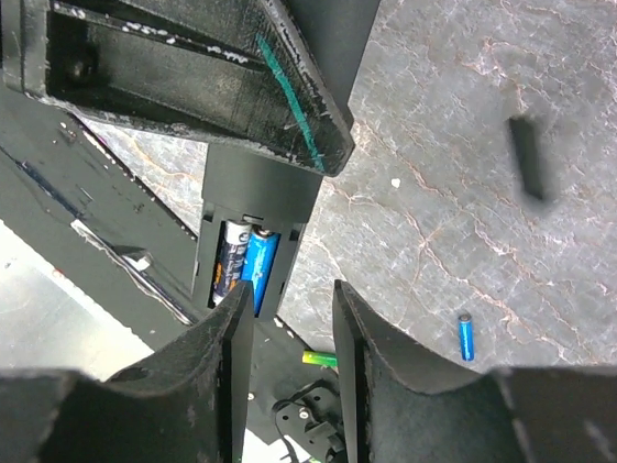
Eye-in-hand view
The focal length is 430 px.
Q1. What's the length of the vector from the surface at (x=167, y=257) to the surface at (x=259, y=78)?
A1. about 0.276 m

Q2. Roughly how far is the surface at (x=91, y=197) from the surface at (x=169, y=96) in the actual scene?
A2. about 0.265 m

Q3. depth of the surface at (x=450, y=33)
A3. about 0.284 m

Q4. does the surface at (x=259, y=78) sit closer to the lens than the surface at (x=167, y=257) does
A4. yes

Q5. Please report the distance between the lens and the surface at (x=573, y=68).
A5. about 0.290 m

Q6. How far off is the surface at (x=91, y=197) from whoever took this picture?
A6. about 0.339 m

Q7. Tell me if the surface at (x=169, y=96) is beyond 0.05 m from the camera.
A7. yes

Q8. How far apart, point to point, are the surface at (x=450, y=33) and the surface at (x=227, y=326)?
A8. about 0.265 m

